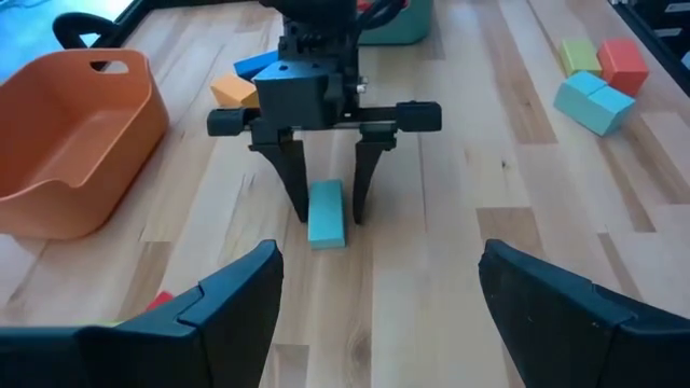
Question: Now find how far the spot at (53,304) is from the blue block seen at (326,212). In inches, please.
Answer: approx 9.4 in

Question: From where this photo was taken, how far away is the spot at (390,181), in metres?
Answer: It's 0.331 m away.

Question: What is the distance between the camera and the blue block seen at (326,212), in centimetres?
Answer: 29.8 cm.

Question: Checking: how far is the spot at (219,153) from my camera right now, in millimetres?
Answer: The spot at (219,153) sits about 378 mm away.

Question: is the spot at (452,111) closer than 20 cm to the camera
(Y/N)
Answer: N

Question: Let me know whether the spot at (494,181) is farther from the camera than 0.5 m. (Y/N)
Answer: N

